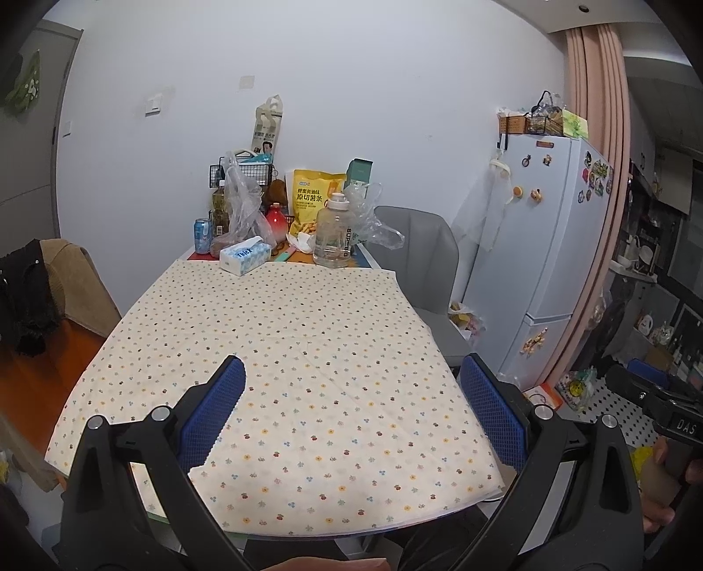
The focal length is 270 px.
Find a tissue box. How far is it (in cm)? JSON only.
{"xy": [245, 254], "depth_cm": 69.5}
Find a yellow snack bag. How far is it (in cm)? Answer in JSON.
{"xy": [312, 197], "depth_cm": 97.8}
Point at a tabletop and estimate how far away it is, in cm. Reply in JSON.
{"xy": [286, 333], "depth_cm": 50.8}
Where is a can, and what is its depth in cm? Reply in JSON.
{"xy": [202, 236], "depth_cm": 77.5}
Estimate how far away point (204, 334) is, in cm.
45.5
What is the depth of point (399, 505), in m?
0.23
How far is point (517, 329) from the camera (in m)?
1.13
